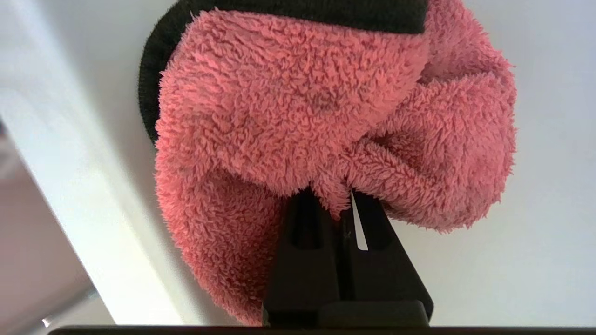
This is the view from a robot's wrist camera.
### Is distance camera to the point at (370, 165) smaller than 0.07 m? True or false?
false

